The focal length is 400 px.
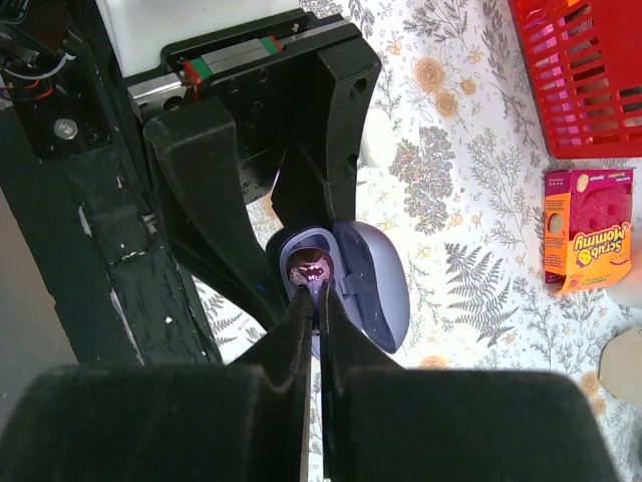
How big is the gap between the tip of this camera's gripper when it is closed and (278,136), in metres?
0.07

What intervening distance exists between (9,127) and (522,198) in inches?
22.89

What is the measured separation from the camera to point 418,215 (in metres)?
0.48

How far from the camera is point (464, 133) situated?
0.49 m

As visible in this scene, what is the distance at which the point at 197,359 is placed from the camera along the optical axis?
16.87 inches

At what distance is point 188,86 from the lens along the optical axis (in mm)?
112

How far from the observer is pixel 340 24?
130 millimetres

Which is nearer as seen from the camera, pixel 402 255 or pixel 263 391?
pixel 263 391

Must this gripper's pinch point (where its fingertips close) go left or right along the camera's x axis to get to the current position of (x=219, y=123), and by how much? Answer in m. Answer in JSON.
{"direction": "left", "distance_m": 0.026}

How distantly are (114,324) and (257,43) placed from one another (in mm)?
373

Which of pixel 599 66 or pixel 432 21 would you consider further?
pixel 432 21

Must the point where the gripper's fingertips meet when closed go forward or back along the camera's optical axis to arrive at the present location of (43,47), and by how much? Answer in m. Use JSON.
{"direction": "forward", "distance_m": 0.043}

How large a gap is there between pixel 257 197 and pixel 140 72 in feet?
0.33

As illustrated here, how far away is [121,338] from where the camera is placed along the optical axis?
40.6cm

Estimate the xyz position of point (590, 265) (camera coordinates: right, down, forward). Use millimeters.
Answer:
(348, 26, 505)

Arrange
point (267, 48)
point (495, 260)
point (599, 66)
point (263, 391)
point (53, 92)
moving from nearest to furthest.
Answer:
1. point (263, 391)
2. point (267, 48)
3. point (53, 92)
4. point (599, 66)
5. point (495, 260)

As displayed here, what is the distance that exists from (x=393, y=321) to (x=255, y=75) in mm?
103

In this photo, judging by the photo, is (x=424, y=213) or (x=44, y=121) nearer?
(x=44, y=121)

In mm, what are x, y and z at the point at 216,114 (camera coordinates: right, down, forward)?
(-28, -35, 105)

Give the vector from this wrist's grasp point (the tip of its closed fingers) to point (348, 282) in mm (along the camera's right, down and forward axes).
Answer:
(13, -3, 18)

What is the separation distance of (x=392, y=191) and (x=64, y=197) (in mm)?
349

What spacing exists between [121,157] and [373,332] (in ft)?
1.12

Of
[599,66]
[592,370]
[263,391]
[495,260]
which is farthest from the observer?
[592,370]

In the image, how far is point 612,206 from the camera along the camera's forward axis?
1.670ft

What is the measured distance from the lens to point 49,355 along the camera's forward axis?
15.33 inches

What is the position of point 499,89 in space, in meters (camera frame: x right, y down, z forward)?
(0.226, -0.198, 0.498)

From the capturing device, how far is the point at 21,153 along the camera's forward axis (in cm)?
37.1
